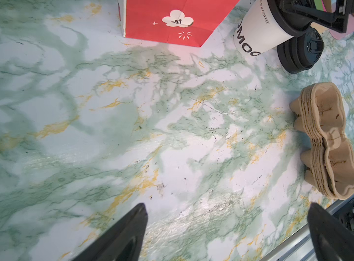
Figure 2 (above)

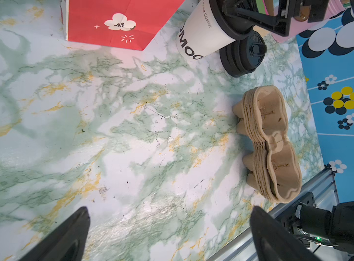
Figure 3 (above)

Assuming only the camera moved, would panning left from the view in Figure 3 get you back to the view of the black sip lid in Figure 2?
yes
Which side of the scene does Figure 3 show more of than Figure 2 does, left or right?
right
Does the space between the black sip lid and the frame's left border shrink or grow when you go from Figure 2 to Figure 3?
shrink
